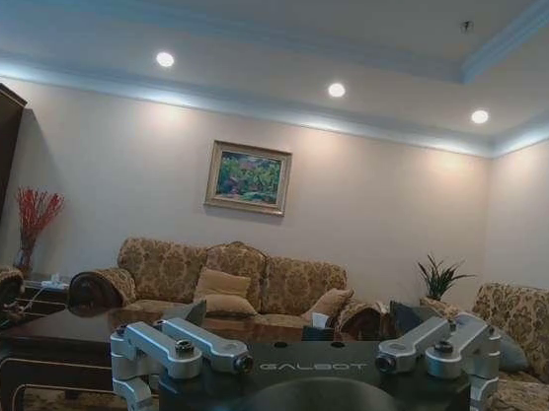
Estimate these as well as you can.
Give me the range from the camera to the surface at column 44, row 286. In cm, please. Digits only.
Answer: 279.4
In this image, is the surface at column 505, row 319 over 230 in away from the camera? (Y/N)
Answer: N
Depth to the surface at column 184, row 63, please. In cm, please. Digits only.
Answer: 355.3
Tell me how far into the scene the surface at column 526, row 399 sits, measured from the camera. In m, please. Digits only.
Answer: 1.607
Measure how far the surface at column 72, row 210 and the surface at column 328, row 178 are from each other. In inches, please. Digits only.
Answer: 98.7
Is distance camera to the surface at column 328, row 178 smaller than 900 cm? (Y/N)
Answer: Y
